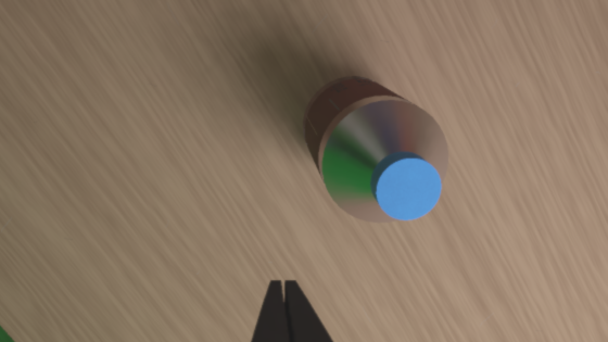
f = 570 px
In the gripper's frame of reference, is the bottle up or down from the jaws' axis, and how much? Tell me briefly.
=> 0.2 inches up in the wrist view.
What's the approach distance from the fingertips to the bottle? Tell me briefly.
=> Around 5.2 inches forward.
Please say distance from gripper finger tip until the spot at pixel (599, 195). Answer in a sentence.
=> I'd put it at 14.6 inches.
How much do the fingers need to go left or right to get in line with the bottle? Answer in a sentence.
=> That's 2.1 inches to the right.
